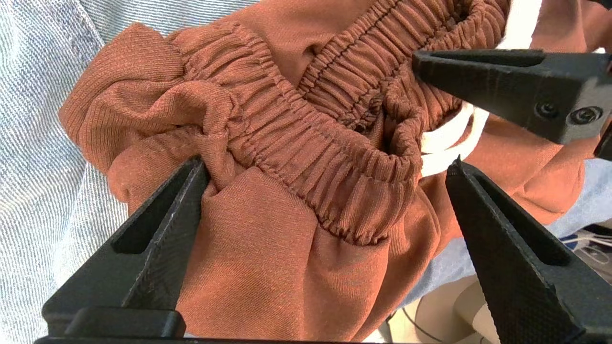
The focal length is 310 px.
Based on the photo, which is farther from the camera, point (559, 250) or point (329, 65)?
point (329, 65)

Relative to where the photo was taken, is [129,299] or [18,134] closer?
[129,299]

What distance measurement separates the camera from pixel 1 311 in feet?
0.485

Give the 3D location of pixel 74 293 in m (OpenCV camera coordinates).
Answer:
(-0.050, 0.025, 0.066)

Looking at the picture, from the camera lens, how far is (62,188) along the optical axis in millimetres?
147

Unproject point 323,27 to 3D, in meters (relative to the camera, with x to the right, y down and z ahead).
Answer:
(0.009, -0.081, 0.168)

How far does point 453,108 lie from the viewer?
0.567 ft

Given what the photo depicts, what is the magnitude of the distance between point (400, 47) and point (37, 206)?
0.198m

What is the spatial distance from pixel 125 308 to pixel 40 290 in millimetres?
137

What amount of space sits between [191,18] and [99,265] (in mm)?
157

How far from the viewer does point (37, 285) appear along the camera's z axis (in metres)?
0.153

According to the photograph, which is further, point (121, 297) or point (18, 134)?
point (18, 134)

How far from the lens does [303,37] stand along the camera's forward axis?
0.532ft

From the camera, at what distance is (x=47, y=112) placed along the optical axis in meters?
0.141

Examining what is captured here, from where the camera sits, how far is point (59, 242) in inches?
5.94

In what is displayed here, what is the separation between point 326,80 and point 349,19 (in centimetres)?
4.0

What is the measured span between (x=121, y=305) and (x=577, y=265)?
0.106 metres

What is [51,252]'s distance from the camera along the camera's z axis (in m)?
0.152

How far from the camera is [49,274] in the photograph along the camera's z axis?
15.5 cm

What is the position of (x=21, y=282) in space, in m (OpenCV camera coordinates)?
(-0.139, 0.052, 0.150)

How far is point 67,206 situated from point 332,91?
0.142 meters
